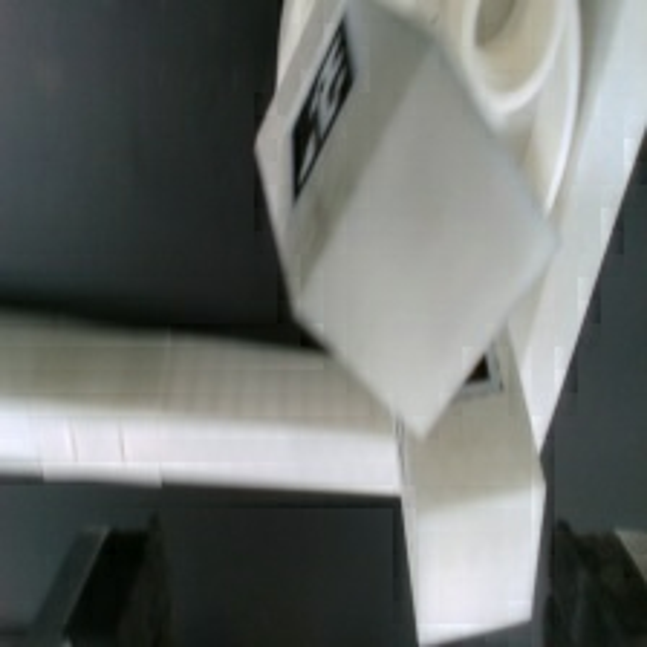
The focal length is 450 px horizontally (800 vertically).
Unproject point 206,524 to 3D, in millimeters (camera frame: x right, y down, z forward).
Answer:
(-69, 66, 259)

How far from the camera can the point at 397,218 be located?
0.262 feet

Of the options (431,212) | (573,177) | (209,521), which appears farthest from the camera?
(209,521)

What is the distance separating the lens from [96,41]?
169 mm

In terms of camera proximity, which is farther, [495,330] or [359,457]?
[359,457]

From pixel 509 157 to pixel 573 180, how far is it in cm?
10.0

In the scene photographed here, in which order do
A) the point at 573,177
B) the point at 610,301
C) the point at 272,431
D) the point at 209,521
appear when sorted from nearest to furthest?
1. the point at 573,177
2. the point at 272,431
3. the point at 610,301
4. the point at 209,521

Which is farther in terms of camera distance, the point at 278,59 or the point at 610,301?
the point at 610,301

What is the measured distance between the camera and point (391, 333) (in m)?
0.088

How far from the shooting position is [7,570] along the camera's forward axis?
0.855ft

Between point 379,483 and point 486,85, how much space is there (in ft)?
0.357

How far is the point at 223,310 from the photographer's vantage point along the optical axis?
0.212m

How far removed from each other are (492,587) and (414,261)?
0.256ft

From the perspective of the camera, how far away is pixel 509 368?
13.9 centimetres

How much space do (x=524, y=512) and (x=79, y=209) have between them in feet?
0.588

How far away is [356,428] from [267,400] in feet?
0.135

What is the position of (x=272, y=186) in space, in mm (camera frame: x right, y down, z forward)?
(-14, -19, 117)

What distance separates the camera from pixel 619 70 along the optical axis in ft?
0.487

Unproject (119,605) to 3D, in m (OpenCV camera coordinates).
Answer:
(-0.032, 0.025, 0.070)

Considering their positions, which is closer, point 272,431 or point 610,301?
point 272,431

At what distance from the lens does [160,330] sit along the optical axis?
0.213 meters

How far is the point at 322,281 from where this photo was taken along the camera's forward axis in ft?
0.274

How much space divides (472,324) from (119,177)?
0.153 meters
